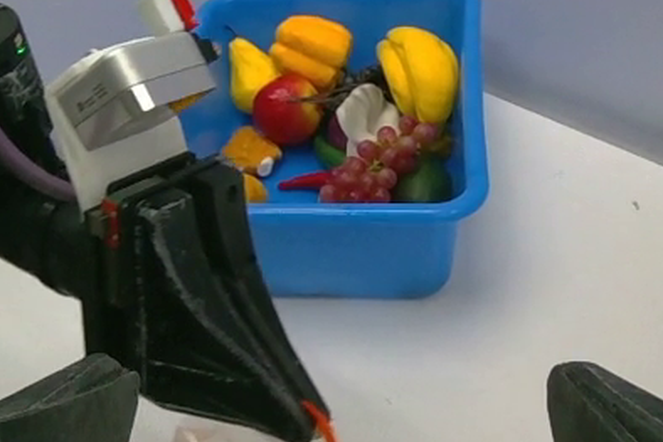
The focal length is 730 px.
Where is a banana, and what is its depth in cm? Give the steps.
Location: (418, 61)
Endpoints: (386, 76), (458, 76)
Apparent size = 458 - 386 = 72 px
Physical size ~ 7.0 cm
Depth = focal length * physical size / apparent size = 730 * 7.0 / 72 = 71.0 cm
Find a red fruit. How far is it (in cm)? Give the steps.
Location: (285, 115)
Endpoints: (286, 74), (286, 145)
Apparent size = 145 - 74 = 71 px
Physical size ~ 7.5 cm
Depth = focal length * physical size / apparent size = 730 * 7.5 / 71 = 77.1 cm
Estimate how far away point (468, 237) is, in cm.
69.1
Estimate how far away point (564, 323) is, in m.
0.61
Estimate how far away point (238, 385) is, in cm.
30.7
